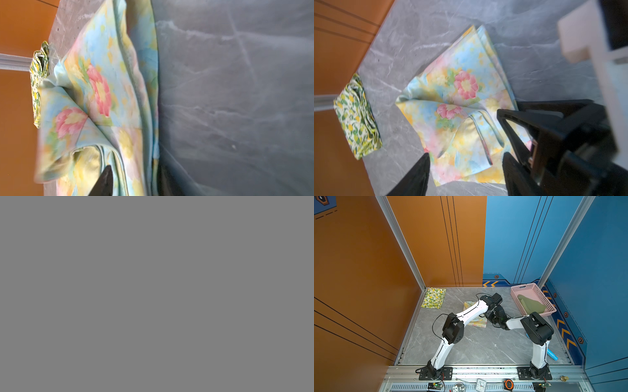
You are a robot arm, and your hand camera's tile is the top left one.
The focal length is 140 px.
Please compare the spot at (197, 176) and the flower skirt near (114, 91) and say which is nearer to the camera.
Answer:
spot at (197, 176)
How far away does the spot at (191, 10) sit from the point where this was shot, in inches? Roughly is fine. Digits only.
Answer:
3
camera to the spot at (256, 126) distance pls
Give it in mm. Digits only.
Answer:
69
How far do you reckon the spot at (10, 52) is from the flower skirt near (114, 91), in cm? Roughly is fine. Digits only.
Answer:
68
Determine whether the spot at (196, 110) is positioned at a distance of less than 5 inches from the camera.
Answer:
Yes.
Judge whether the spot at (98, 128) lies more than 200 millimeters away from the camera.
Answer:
No.
